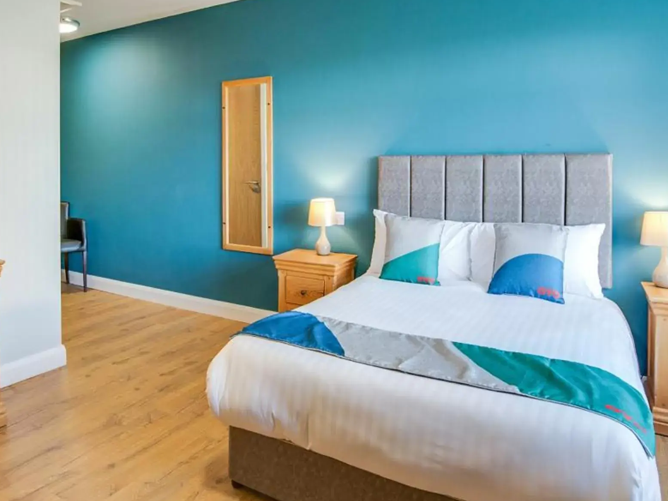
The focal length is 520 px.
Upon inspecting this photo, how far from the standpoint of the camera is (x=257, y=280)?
4.56 meters

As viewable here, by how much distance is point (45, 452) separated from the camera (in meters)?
2.43

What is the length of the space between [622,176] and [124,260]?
4.22 metres

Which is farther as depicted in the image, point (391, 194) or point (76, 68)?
point (76, 68)

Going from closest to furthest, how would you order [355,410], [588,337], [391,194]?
1. [355,410]
2. [588,337]
3. [391,194]

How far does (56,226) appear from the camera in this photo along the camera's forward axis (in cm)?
327

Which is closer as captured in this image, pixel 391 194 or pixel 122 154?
pixel 391 194

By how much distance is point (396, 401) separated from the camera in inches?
74.8

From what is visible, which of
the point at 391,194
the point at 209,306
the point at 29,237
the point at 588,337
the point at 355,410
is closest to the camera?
the point at 355,410

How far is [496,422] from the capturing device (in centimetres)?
180

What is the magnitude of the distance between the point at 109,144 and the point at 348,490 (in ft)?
14.0

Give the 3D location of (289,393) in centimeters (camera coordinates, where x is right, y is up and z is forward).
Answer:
(-19, -51, 205)

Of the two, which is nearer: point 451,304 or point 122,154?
point 451,304

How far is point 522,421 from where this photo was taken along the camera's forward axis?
1.79m

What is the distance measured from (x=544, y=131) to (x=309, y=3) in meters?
1.97

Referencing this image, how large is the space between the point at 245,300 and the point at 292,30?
2.33 metres

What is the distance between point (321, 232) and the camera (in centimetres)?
409

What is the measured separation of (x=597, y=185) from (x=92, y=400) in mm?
3183

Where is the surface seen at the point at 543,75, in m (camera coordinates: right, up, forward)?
(1.27, 1.12, 3.52)

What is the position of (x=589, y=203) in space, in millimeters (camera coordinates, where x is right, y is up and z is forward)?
(1423, 316, 3445)

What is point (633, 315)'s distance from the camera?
3.55 metres

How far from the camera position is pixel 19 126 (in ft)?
9.59

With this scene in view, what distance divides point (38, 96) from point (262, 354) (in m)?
2.31
